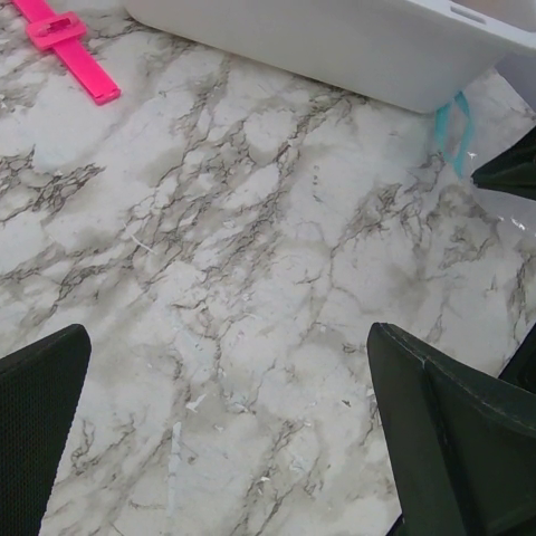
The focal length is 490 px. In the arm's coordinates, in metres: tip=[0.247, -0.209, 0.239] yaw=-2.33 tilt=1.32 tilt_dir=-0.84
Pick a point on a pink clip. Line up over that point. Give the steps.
Pink clip: pixel (54, 30)
Where the gripper would land: (136, 424)
Offset right in the picture ≈ -0.107 m
Offset up in the picture ≈ 0.333 m
Picture right, in the arm's axes = (cos(yaw), sin(yaw)) = (cos(-2.33), sin(-2.33)) = (-0.688, -0.725)
Picture up, in the arm's axes = (-sin(yaw), cos(yaw)) = (0.725, -0.688)
Move = offset right · picture right + offset up · picture up = -0.107 · (-0.688, -0.725) + 0.333 · (0.725, -0.688) = (0.315, -0.152) m
Goal = tip + move = (0.247, -0.209) + (0.315, -0.152) = (0.562, -0.361) m
Distance to move = √(0.315² + (-0.152)²) = 0.350 m
Already lined up (within 0.02 m)? 0.350 ≥ 0.02, so no
